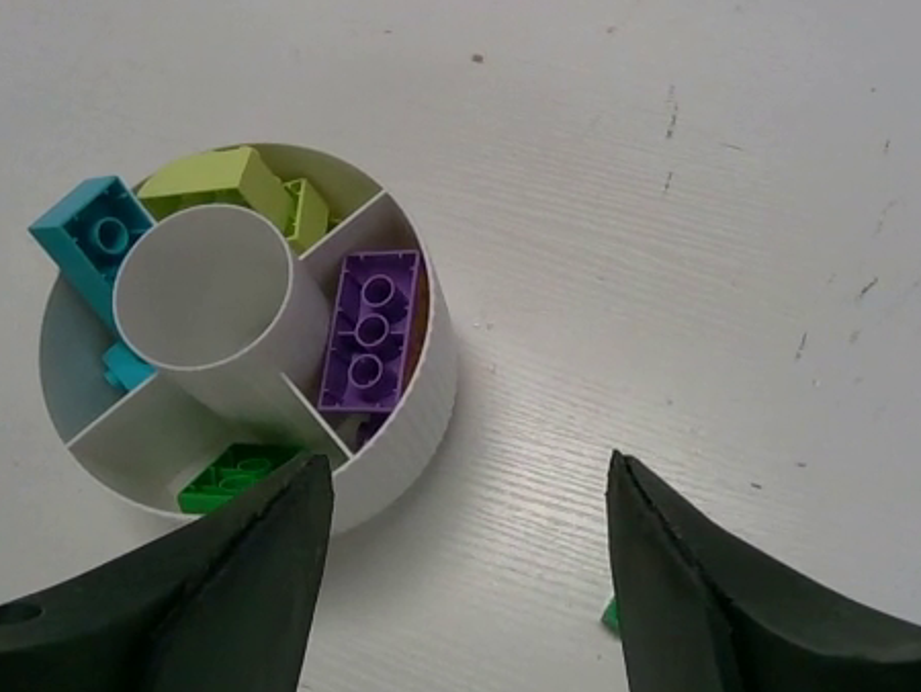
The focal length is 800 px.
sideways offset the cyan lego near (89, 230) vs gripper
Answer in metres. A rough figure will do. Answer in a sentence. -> I need to move sideways to line up with the cyan lego near (89, 230), and the move is 0.14 metres left.
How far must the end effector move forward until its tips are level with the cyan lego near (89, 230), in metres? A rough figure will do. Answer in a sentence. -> Along the gripper's pointing direction, the cyan lego near (89, 230) lies ahead of the fingertips by 0.14 metres.
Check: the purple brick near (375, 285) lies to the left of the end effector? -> Yes
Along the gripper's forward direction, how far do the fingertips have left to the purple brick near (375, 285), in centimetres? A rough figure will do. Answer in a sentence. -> Only counting the approach direction, the purple brick near (375, 285) is forward of the fingertip plane by 14 centimetres.
